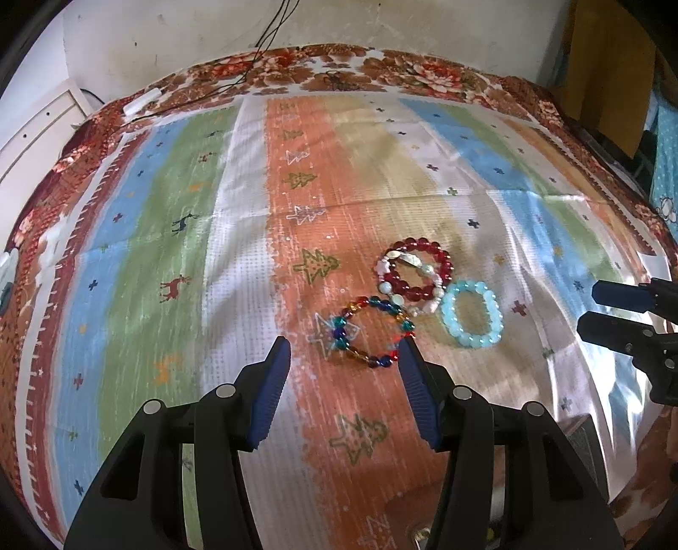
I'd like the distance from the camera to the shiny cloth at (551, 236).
I'd estimate 29.0 centimeters.
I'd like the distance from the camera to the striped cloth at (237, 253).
I'd estimate 23.7 centimeters.
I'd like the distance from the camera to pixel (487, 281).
I'd estimate 23.8 centimeters.
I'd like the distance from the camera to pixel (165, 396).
I'd estimate 15.4 centimeters.
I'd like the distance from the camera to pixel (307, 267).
I'd estimate 23.4 centimeters.
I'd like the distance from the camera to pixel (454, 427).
I'd estimate 6.3 centimeters.
